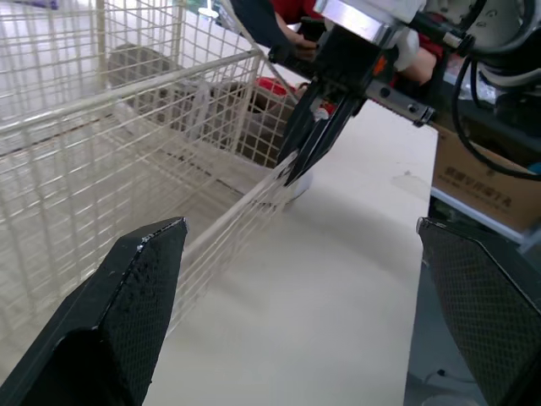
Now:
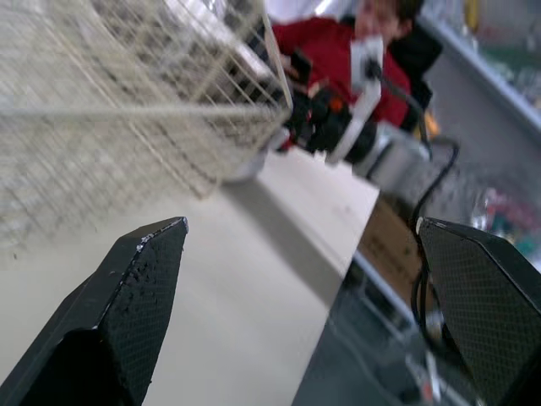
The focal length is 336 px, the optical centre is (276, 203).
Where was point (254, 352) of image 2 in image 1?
[355, 355]
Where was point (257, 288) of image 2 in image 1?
[342, 294]
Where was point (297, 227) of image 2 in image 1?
[363, 216]
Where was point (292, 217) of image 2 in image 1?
[354, 209]
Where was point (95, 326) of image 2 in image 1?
on the gripper
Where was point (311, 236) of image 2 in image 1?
[378, 220]
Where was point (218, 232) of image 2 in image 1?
[292, 254]
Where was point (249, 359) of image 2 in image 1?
[353, 363]
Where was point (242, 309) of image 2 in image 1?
[334, 319]
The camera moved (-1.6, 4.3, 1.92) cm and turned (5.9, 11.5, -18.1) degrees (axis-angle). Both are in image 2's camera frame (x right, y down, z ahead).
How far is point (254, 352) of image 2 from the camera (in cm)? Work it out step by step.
Match in image 1: (355, 355)
Lens distortion: small
Corrected for the turn = (355, 355) rotated by (-5.9, -11.5, 18.1) degrees = (231, 404)
Parallax in y = 404 − 352 = 52 px
Pixels from centre = 404 − 203 = 201 px
Depth = (focal length × move down − pixels from centre × move ahead) / parallax = (336 × 4.3 − 201 × 1.92) / 52 = (1444.8 − 385.92) / 52 = 1058.88 / 52 = 20.4 cm
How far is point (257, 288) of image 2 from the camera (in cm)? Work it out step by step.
Match in image 1: (342, 294)
Lens distortion: small
Corrected for the turn = (342, 294) rotated by (-5.9, -11.5, 18.1) degrees = (238, 337)
Parallax in y = 337 − 288 = 49 px
Pixels from centre = 337 − 203 = 134 px
Depth = (focal length × move down − pixels from centre × move ahead) / parallax = (336 × 4.3 − 134 × 1.92) / 49 = (1444.8 − 257.28) / 49 = 1187.52 / 49 = 24.2 cm
